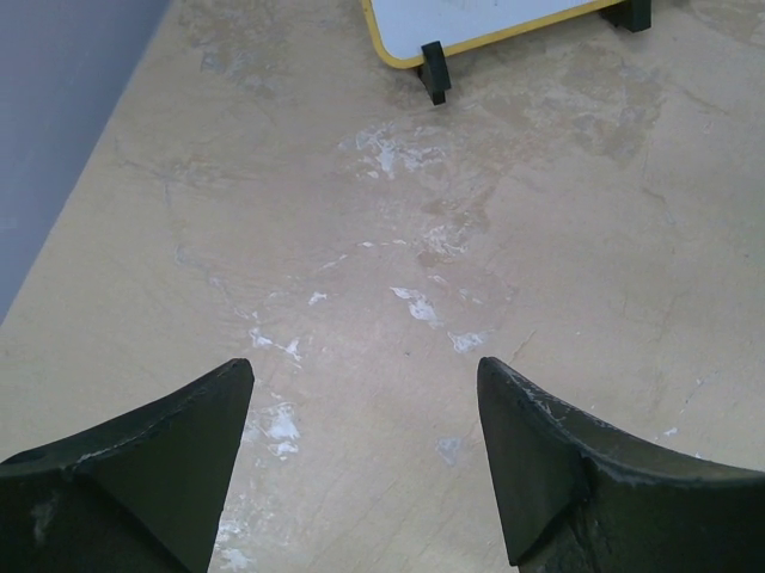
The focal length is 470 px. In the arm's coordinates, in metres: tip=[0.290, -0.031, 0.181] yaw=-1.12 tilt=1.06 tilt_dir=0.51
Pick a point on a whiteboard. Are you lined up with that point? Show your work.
Whiteboard: at (402, 24)
Where the gripper would land if it went straight down: (399, 384)
Offset right in the image: about 0.008 m
Offset up in the image: about 0.233 m
Image right, in the arm's axes = (cos(yaw), sin(yaw)) = (cos(-1.12), sin(-1.12)) = (0.436, -0.900)
Image up, in the arm's axes = (-sin(yaw), cos(yaw)) = (0.900, 0.436)
Move = offset right * image right + offset up * image up = 0.008 * (0.436, -0.900) + 0.233 * (0.900, 0.436) = (0.213, 0.094) m
New position = tip + move = (0.290, -0.031) + (0.213, 0.094) = (0.503, 0.063) m
Distance to move = sqrt(0.213^2 + 0.094^2) = 0.233 m
Lined up (within 0.02 m)? 0.233 >= 0.02, so no
